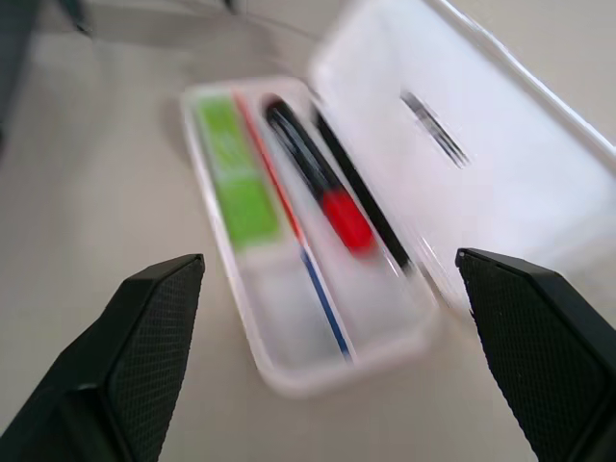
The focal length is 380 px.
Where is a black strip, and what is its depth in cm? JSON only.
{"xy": [379, 221], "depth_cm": 22.0}
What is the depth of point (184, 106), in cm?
27.5
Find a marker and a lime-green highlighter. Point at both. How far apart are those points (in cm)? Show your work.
Marker: pixel (334, 199), depth ≈ 22.0 cm
Lime-green highlighter: pixel (248, 214), depth ≈ 21.5 cm
Offset across the image ≈ 5.0 cm
Depth offset = 22.0 - 21.5 = 0.5 cm
Straight-line distance = sqrt(offset across the image^2 + depth offset^2) = sqrt(5.0^2 + 0.5^2) = 5.0 cm
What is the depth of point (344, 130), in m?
0.258
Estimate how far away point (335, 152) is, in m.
0.251
